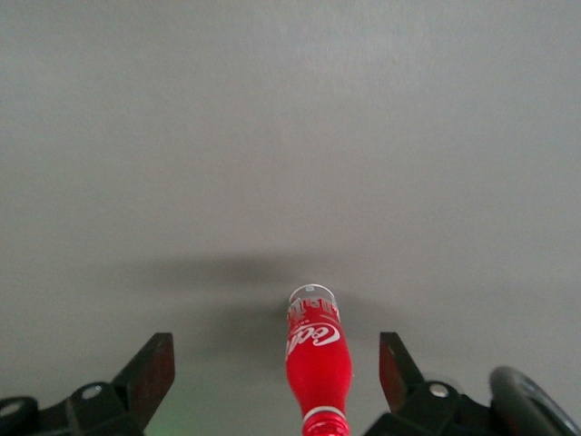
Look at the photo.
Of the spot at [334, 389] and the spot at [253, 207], the spot at [253, 207] is lower.
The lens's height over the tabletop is 344 millimetres.
